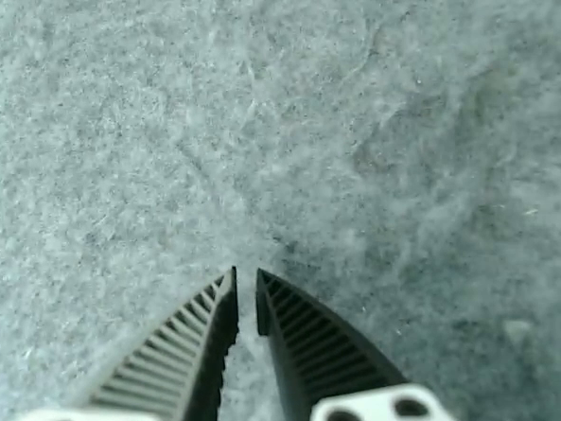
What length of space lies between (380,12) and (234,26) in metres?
0.060

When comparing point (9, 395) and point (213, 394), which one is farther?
point (9, 395)

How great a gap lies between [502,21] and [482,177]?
0.193 feet

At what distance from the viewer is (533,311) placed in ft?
0.445

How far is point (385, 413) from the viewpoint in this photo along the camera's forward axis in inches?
2.84

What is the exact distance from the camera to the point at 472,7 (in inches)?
6.27

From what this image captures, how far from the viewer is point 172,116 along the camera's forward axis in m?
0.178

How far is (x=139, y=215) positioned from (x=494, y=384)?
0.140 metres

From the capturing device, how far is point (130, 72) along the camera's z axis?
18.7 centimetres

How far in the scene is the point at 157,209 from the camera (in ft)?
0.562

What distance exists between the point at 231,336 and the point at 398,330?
5.7 cm

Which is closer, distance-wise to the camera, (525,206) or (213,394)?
(213,394)

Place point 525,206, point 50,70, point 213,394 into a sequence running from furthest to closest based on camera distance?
point 50,70
point 525,206
point 213,394

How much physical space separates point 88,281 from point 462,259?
141mm

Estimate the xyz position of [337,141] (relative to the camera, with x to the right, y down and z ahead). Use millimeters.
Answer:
(21, -26, 161)

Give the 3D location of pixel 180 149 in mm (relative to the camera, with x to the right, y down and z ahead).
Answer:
(-41, -25, 174)

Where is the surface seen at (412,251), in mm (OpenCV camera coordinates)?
(46, 14, 147)

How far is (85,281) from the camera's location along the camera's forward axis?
17.2 centimetres

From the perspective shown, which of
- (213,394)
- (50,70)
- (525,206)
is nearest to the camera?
(213,394)

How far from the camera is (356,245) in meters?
0.152

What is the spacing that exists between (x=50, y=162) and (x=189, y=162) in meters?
0.065

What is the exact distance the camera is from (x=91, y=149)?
183mm
